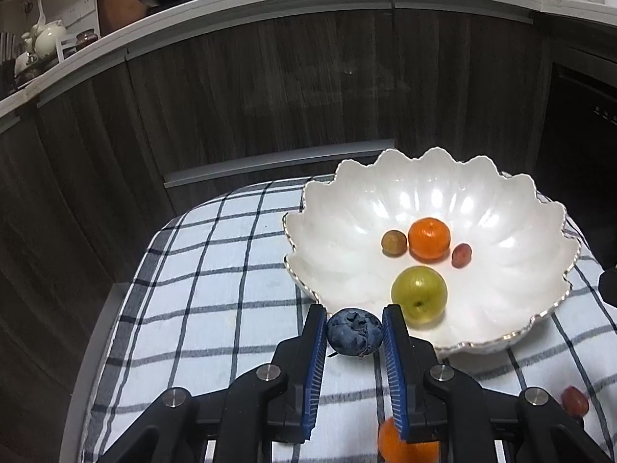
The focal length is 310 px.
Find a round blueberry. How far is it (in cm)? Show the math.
Location: (353, 330)
Opposite edges: (354, 308), (354, 356)
Size in pixels = 356 - 308 = 48 px
Real size ~ 1.8 cm
Distance = focal length * real size / size in pixels = 310 * 1.8 / 48 = 11.6 cm
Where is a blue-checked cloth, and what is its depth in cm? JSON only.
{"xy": [211, 300], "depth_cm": 30.2}
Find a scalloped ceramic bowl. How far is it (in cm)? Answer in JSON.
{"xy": [515, 277], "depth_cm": 28.8}
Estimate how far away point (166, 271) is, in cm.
33.6
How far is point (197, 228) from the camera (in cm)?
40.1
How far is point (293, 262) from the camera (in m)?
0.255
